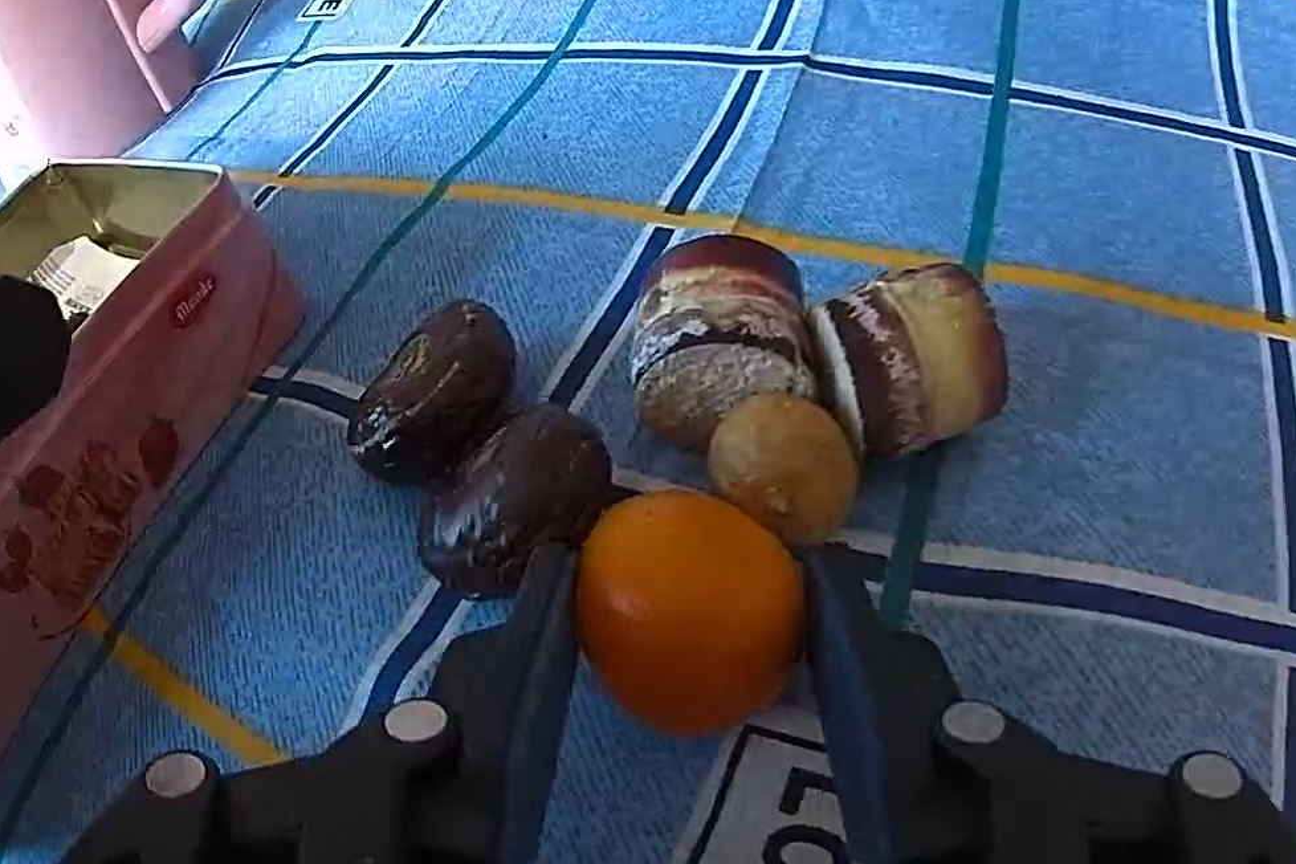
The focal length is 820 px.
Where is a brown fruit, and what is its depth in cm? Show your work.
Location: (782, 463)
Edge pixels: (725, 419), (850, 508)
Apparent span = √((850 − 725)² + (508 − 419)²) = 153 px
Actual span ≈ 2.6 cm
Depth = focal length × actual span / apparent span = 820 × 2.6 / 153 = 13.9 cm
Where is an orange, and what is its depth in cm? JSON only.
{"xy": [687, 600], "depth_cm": 10.5}
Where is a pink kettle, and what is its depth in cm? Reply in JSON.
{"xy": [53, 27], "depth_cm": 28.7}
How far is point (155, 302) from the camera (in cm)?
16.5
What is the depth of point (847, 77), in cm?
23.8
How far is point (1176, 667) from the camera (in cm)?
11.1
